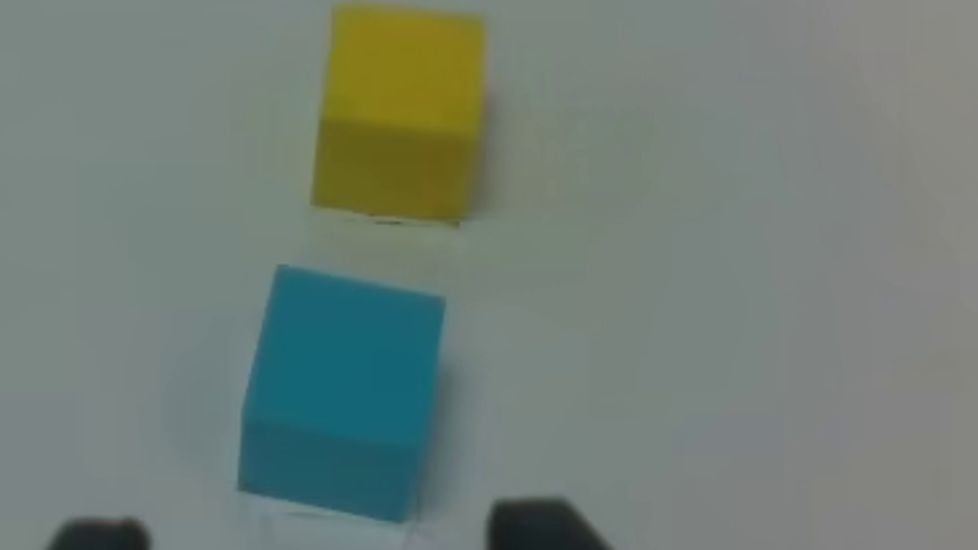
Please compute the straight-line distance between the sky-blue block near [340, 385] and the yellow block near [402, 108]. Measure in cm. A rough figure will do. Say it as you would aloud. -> Eight centimetres.
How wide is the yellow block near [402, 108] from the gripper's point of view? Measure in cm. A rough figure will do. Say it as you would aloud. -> Four centimetres.
